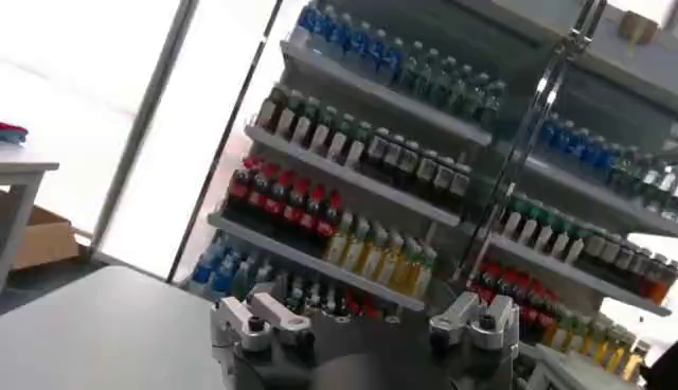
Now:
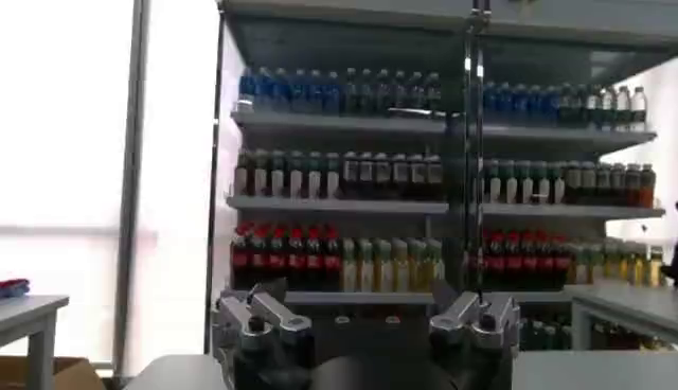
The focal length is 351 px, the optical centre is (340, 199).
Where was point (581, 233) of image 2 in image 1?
[576, 299]
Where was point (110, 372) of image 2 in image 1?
[88, 241]
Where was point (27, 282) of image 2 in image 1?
[25, 132]
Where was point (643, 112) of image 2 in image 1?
out of view
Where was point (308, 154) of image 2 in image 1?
[342, 114]
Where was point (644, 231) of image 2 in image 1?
[640, 322]
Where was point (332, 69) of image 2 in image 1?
[399, 35]
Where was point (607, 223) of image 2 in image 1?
[605, 299]
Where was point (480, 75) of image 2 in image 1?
[549, 102]
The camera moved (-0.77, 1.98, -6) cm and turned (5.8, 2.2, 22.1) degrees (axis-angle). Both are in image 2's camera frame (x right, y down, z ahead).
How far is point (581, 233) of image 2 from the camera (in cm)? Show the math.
In image 1: (576, 299)
Lens distortion: small
Corrected for the turn = (576, 299) rotated by (-5.8, -2.2, -22.1) degrees = (588, 240)
Parallax in x = 588 - 581 = 7 px, too small to triangulate
Estimated depth ≈ 185.3 cm
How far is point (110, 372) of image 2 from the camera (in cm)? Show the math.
In image 1: (88, 241)
Lens distortion: small
Corrected for the turn = (88, 241) rotated by (-5.8, -2.2, -22.1) degrees = (103, 379)
Parallax in x = 103 - 110 = -7 px, too small to triangulate
Estimated depth ≈ 185.7 cm
